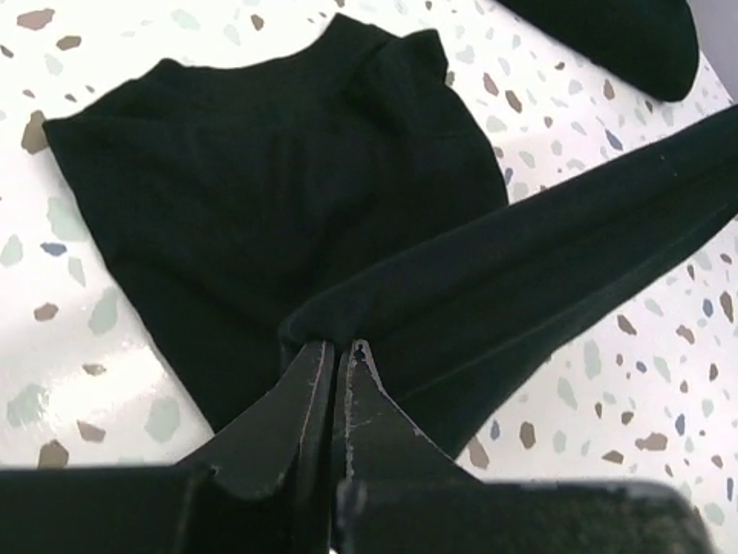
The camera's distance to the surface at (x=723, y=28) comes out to 61.3cm.
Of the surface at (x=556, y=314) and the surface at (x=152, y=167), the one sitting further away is the surface at (x=152, y=167).
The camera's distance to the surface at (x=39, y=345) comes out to 27.4cm.
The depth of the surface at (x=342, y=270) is 34.0cm.
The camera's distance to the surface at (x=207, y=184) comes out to 32.2cm.
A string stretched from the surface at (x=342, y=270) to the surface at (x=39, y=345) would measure 15.5cm.
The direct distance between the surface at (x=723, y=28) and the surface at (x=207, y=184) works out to 58.6cm.
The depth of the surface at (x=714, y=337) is 47.2cm.
